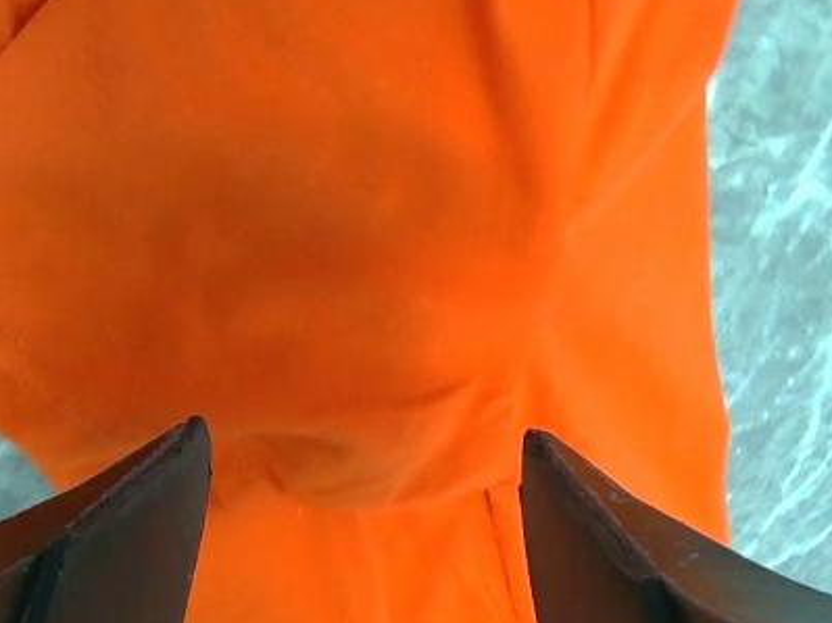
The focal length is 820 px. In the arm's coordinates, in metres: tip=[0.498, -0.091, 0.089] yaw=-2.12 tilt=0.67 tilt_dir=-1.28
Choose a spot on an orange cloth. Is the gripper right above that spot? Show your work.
Orange cloth: at (299, 144)
Spot straight below the gripper: (262, 339)
Offset right in the picture ≈ 0.011 m
Offset up in the picture ≈ 0.045 m
Picture right, in the arm's axes = (cos(yaw), sin(yaw)) = (cos(-2.12), sin(-2.12)) = (-0.522, -0.853)
Picture up, in the arm's axes = (-sin(yaw), cos(yaw)) = (0.853, -0.522)
Move = offset right × picture right + offset up × picture up = 0.011 × (-0.522, -0.853) + 0.045 × (0.853, -0.522) = (0.033, -0.033) m
New position = tip + move = (0.498, -0.091) + (0.033, -0.033) = (0.531, -0.124) m
Length of the move = √(0.033² + (-0.033)²) = 0.047 m
Lined up (within 0.02 m)? 0.047 ≥ 0.02, so no
